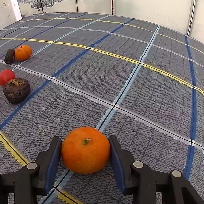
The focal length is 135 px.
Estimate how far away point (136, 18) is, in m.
0.644
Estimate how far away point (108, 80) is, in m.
0.187
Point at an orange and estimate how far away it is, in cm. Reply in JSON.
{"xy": [86, 149], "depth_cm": 9.5}
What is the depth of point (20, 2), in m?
1.204
